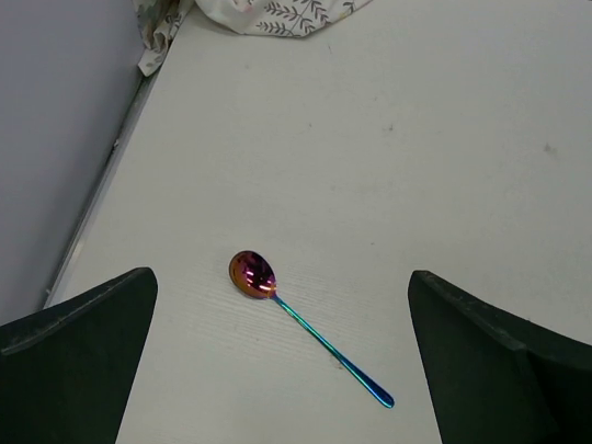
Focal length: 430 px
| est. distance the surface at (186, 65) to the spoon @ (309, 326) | 343 millimeters |
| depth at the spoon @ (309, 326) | 423 millimeters |
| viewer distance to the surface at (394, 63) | 531 millimeters |
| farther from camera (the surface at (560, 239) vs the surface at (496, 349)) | The surface at (560, 239) |
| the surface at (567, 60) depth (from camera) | 541 millimeters |
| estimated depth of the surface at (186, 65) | 522 millimeters |
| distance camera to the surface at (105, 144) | 511 millimeters |
